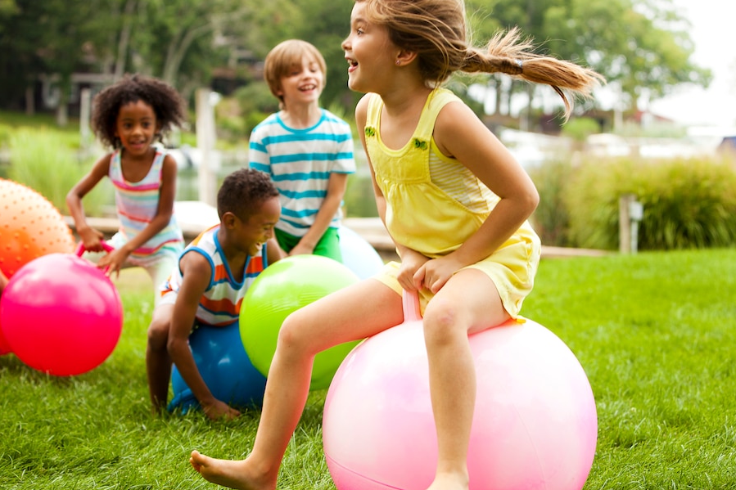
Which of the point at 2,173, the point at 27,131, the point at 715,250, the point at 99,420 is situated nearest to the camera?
the point at 99,420

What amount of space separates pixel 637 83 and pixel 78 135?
4797cm

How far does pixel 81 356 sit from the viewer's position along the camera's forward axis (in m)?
4.41

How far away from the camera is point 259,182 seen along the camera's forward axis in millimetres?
3911

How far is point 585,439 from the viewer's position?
2693 millimetres

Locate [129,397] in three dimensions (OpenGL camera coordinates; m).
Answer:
(-1.28, -0.83, -4.39)

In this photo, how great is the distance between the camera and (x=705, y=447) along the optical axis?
11.7 ft

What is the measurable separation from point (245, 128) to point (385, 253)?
44.4 m

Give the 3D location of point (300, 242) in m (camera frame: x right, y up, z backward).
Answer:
(-0.39, 0.01, -4.65)

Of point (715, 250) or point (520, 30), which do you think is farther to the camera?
point (715, 250)

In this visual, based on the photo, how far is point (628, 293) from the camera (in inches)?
291

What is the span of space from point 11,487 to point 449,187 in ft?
6.59

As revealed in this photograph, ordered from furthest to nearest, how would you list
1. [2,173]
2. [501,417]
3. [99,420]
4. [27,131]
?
[2,173]
[27,131]
[99,420]
[501,417]

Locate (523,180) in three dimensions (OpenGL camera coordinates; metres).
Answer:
(0.51, 0.21, -2.69)

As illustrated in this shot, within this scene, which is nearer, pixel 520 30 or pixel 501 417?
pixel 501 417

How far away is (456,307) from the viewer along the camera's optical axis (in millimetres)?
2524

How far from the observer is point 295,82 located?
4.69m

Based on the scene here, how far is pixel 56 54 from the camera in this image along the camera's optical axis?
51.5 m

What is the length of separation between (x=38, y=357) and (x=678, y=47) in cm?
7670

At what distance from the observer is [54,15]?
49.4 meters

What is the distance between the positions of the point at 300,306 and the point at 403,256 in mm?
889

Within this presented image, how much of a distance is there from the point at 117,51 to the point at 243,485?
52.6 m

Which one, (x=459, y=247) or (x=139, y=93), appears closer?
(x=459, y=247)
